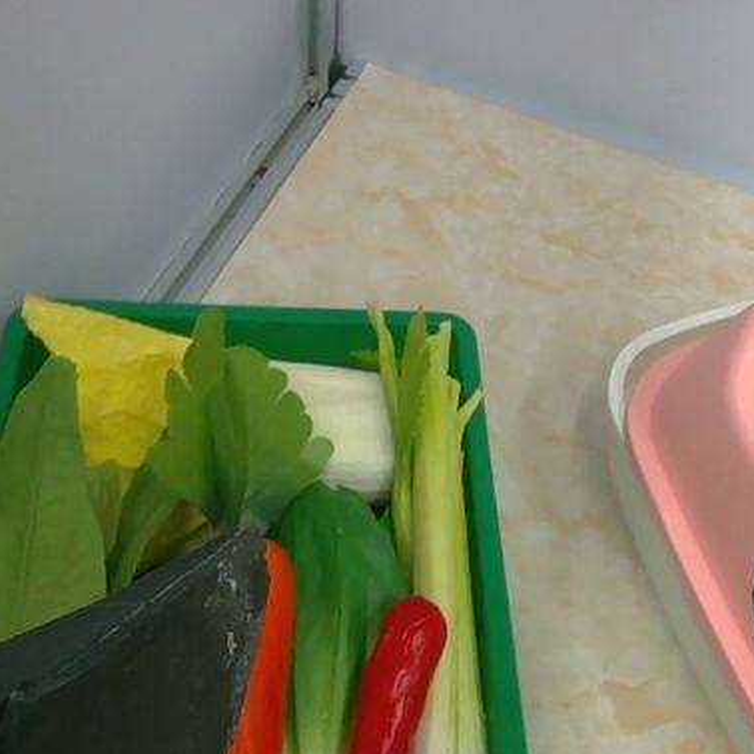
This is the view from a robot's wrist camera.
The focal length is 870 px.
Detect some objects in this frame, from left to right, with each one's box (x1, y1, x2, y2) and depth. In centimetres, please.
yellow vegetable: [22, 295, 393, 503]; 38.7 cm
green leafy vegetable: [90, 463, 122, 555]; 33.4 cm
green leafy vegetable: [108, 463, 182, 594]; 34.9 cm
green leafy vegetable: [148, 309, 331, 531]; 36.9 cm

